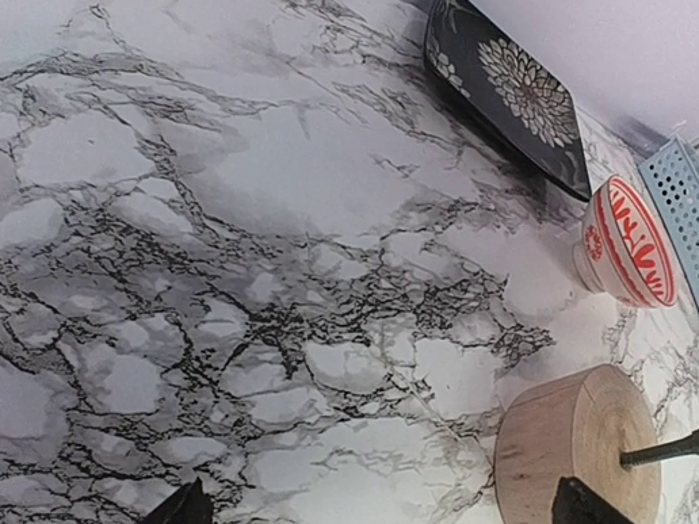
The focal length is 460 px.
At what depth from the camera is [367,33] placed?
12.50 inches

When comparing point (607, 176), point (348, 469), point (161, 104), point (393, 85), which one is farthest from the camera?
point (607, 176)

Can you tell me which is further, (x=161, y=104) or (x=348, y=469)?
(x=161, y=104)

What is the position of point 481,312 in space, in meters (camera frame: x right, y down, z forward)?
(0.075, 0.029, 0.253)

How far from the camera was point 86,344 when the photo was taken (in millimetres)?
139

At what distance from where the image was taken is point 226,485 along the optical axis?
145 mm

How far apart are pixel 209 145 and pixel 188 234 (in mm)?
49

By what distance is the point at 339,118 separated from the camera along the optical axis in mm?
257

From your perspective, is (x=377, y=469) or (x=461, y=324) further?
(x=461, y=324)

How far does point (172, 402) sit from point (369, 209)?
0.457ft

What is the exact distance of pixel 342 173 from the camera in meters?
0.239

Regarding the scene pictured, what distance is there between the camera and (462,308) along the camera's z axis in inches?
9.67

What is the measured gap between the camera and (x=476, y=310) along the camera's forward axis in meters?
0.251

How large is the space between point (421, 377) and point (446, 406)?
2.0cm

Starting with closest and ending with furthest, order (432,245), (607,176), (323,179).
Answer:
1. (323,179)
2. (432,245)
3. (607,176)

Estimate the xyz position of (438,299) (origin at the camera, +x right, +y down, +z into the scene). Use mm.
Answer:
(47, 20, 238)

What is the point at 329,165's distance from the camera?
0.237 metres

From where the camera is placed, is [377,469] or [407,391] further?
[407,391]

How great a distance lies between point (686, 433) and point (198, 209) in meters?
0.483

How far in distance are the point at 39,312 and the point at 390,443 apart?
15.0 cm

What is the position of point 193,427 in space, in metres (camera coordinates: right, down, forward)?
(-0.056, 0.058, 0.148)

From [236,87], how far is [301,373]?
0.149 m

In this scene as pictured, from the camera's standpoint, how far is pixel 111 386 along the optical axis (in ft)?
0.456
